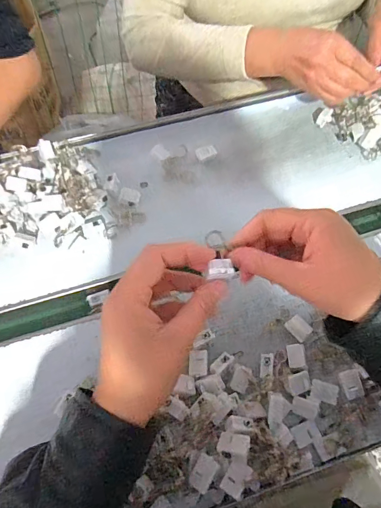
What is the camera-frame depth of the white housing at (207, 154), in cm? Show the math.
Opposite edges: (196, 156), (216, 149)
Real span across the line of sight ≈ 3.1 cm
Span in the image = √((216 - 196)² + (156 - 149)²) = 21 px
Focal length ≈ 370 px
Distance = focal length × real span / span in the image = 370 × 3.1 / 21 = 54.6 cm
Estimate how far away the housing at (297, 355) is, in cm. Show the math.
Opposite edges: (294, 343), (297, 369)
Real span across the line of sight ≈ 2.8 cm
Span in the image = √((297 - 294)² + (369 - 343)²) = 26 px
Distance = focal length × real span / span in the image = 370 × 2.8 / 26 = 39.8 cm
